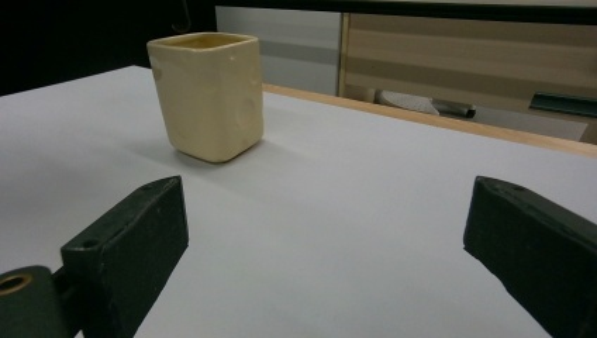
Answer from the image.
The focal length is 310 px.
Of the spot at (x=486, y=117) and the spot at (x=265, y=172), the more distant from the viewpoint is the spot at (x=486, y=117).
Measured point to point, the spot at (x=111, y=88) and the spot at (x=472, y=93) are 1304 mm apart.
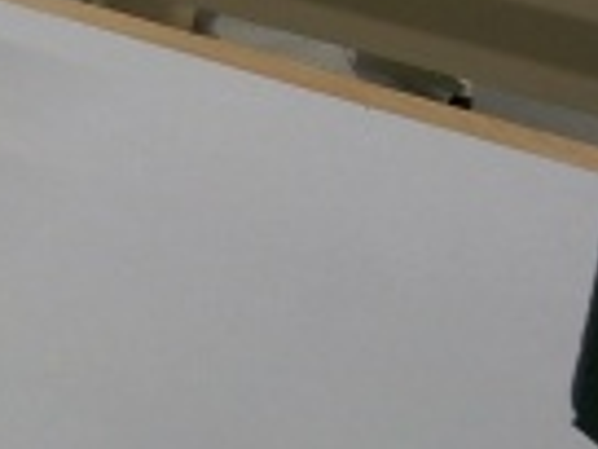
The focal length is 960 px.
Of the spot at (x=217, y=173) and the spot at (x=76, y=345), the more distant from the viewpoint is the spot at (x=217, y=173).
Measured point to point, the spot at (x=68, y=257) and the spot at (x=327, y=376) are 81 mm apart.
